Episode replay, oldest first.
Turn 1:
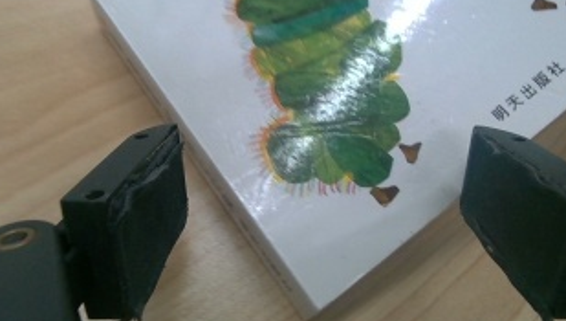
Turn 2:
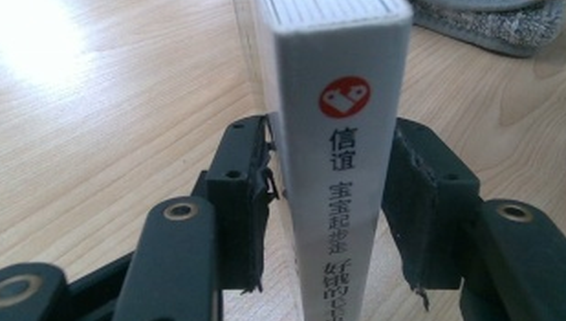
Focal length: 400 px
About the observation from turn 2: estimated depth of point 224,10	0.304 m
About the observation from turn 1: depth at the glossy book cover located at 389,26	0.127 m
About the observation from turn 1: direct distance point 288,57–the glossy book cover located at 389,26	0.035 m
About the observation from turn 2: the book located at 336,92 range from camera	0.061 m
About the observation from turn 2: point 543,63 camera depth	0.244 m
